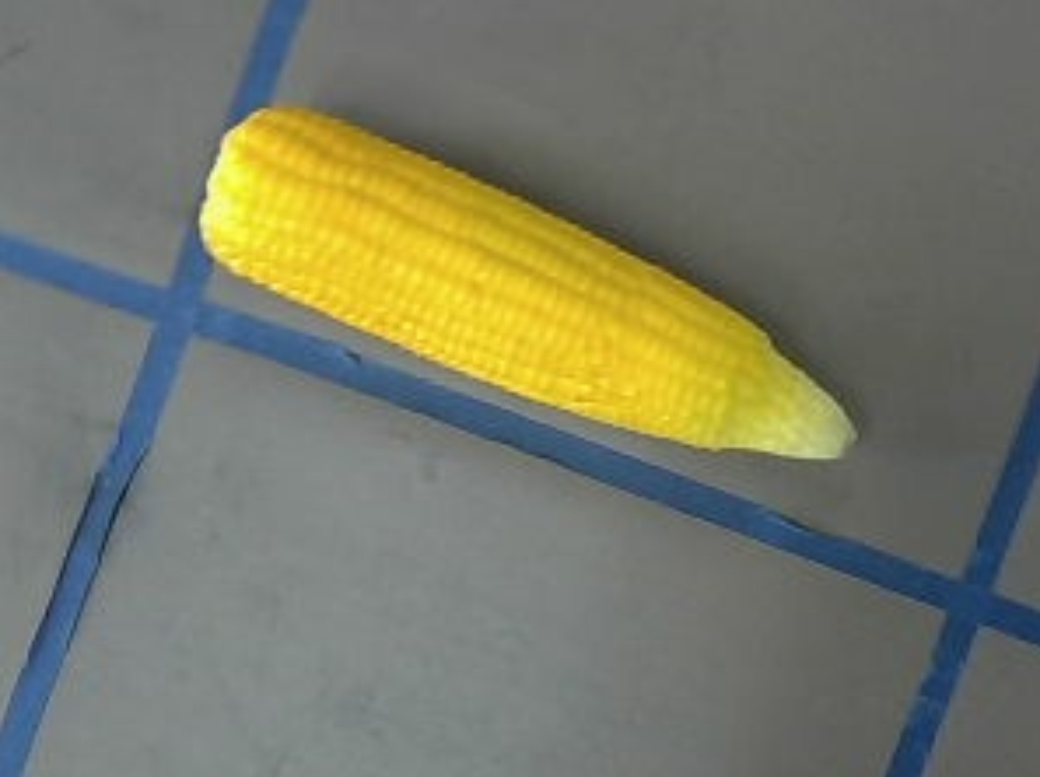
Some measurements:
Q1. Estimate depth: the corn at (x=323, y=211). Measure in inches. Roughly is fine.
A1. About 16 in.

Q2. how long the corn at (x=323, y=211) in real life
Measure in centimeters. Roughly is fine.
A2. 18 cm or so.

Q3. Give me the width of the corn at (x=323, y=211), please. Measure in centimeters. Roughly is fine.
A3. It measures about 5 cm.

